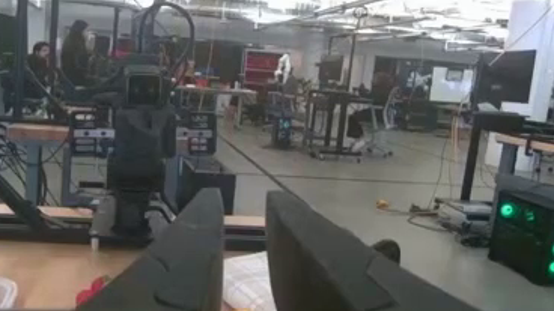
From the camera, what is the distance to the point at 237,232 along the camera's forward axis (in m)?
0.80

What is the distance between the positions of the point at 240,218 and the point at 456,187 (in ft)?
14.48

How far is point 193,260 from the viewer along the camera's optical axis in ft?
0.24

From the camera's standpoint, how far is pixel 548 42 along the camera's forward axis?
14.230 ft

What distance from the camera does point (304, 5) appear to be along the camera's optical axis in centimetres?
502.8

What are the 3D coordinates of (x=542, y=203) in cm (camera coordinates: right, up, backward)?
(168.6, -30.8, -346.5)

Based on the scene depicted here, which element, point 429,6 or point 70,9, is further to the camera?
point 429,6

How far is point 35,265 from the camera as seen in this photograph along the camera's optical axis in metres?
0.59

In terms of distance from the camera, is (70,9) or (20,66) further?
(70,9)

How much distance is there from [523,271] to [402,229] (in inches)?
33.24

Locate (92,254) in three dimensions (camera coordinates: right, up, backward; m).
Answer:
(-0.258, -0.139, -0.654)

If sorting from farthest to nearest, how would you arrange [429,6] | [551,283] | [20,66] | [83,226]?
[429,6] > [551,283] > [20,66] > [83,226]

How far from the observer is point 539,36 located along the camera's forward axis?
14.590ft

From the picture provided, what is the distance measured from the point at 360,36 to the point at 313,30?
48.8cm

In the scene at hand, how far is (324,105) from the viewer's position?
521.7 cm

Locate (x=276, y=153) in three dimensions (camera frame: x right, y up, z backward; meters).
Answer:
(-0.029, 0.018, -4.929)

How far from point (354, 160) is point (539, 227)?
7.039 feet

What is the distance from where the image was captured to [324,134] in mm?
5251

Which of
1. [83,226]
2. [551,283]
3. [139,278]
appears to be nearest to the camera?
[139,278]

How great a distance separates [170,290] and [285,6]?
515.8 centimetres

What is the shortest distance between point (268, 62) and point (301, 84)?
426 mm

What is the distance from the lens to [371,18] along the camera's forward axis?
5.18 m

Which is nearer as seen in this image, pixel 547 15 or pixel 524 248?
pixel 524 248
